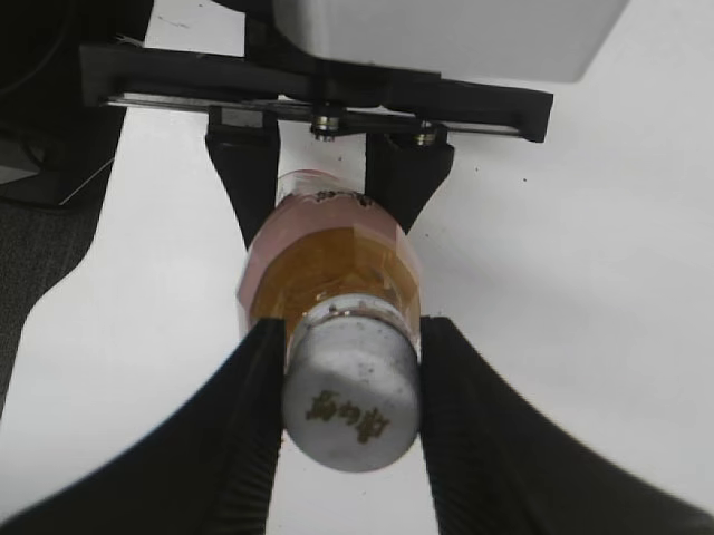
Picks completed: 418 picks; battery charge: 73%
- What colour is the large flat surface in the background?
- White or pale grey
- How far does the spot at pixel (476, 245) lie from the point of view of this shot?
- approx. 13.5 inches
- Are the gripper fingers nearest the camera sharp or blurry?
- Blurry
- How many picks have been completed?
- 418 picks
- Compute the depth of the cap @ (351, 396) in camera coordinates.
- approx. 4.2 inches
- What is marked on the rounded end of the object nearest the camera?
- Dark, character-like marks
